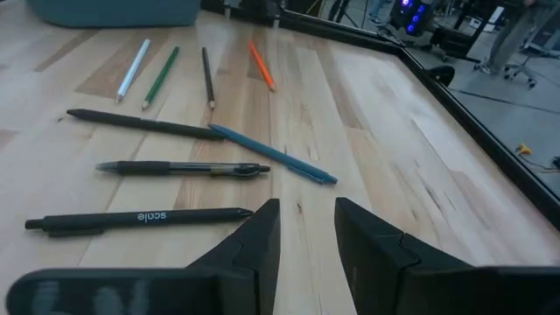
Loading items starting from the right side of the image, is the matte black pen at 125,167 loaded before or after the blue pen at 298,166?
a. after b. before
a
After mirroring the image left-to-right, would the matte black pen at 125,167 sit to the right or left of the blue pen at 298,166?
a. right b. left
a
